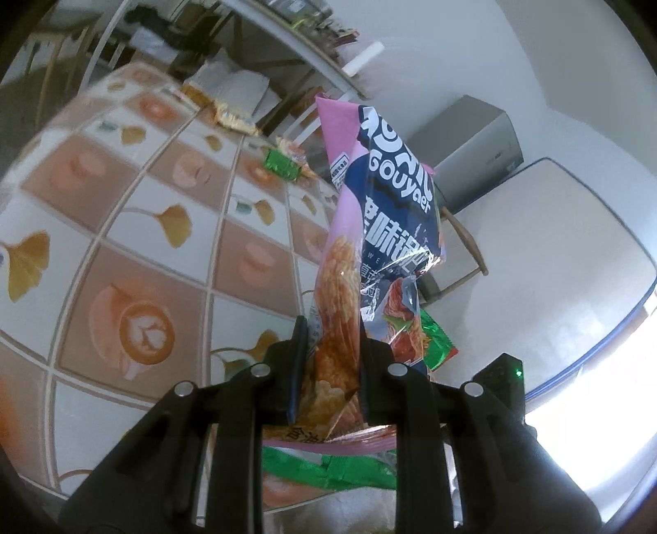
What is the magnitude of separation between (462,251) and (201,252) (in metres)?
1.818

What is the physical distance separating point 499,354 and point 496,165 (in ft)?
5.004

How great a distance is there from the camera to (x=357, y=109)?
11.5 centimetres

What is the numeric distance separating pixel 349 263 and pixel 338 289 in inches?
0.43

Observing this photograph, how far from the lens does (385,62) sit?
0.730 meters

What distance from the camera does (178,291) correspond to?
16.2 centimetres

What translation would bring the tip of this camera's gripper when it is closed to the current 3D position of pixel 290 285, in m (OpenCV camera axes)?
(-0.044, -0.009, 0.142)

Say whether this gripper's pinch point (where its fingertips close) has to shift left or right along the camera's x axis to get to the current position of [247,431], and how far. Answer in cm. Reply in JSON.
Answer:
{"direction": "left", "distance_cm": 2.0}

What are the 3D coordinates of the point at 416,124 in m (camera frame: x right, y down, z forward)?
(0.816, -1.294, 2.032)

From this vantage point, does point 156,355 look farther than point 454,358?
No

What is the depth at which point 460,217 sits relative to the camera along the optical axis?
1.827 metres

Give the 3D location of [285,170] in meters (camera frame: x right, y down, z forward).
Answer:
(-0.078, -0.157, 0.413)

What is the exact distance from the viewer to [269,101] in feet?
4.050

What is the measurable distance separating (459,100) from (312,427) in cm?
264.0

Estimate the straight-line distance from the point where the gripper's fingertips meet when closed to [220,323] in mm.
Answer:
97

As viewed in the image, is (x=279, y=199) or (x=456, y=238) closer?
(x=279, y=199)

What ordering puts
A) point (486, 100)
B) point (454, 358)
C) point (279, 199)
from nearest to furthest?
point (279, 199) → point (454, 358) → point (486, 100)

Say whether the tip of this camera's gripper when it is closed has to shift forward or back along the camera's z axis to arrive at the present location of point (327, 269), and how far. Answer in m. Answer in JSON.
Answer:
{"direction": "back", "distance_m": 0.033}

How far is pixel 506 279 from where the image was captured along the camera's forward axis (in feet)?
4.371

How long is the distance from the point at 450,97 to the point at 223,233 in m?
2.526

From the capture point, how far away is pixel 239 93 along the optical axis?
3.616 ft

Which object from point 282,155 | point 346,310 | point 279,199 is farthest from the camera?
point 282,155

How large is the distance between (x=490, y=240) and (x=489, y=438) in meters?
1.873

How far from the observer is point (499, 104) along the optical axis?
5.799 ft

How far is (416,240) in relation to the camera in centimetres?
13.8

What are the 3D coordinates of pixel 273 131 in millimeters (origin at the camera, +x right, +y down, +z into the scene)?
(-371, -844, 1456)

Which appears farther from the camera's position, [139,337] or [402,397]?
[139,337]
